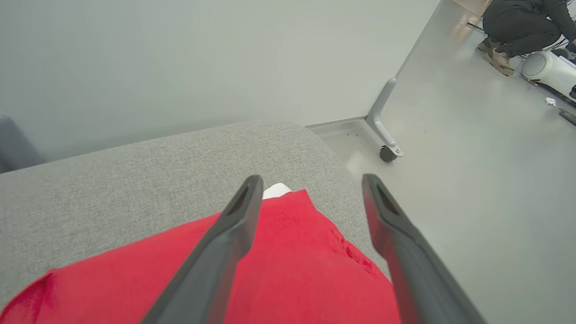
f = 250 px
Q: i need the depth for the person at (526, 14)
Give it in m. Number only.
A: 1.631
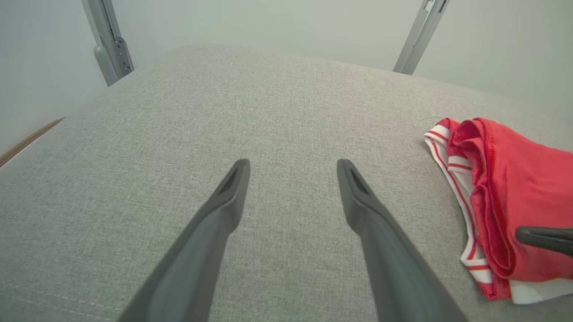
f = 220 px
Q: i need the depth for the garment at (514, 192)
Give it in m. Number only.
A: 0.173
